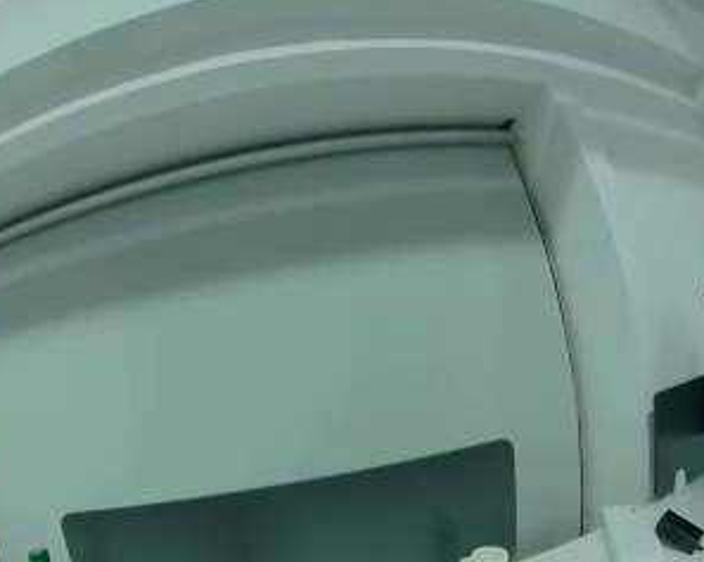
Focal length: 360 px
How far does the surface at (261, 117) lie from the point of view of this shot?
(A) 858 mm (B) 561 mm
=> A
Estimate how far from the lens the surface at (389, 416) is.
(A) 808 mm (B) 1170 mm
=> A
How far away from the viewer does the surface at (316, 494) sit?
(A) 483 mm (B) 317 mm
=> A
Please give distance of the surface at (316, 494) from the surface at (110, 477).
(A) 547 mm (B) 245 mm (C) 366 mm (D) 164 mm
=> A
